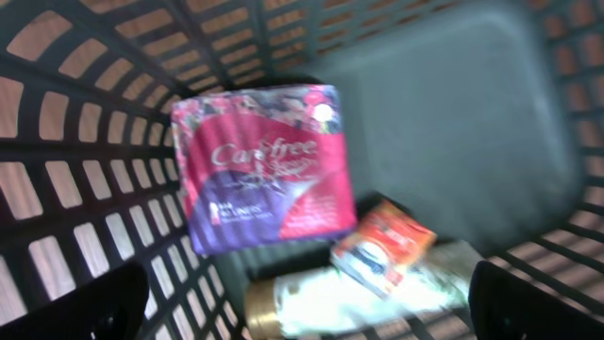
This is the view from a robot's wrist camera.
Say the depth of the small orange pack at (383, 247). Give it in m. No need to be exact. 0.25 m
Could you estimate how far the pink Carefree packet at (269, 161) is from the camera in m? No need to be exact. 0.23 m
How far away from the viewer does the spot at pixel (520, 192) sit in m? No need to be exact. 0.30 m
Estimate the distance between the camera and the spot at pixel (243, 325). Give it in m. No need to be exact. 0.27 m
What's the distance to the spot at pixel (183, 143) from the camera position in m? No need to be exact. 0.23 m
How far into the scene is the spot at pixel (458, 232), counting from the camera in m? No need to be exact. 0.30 m
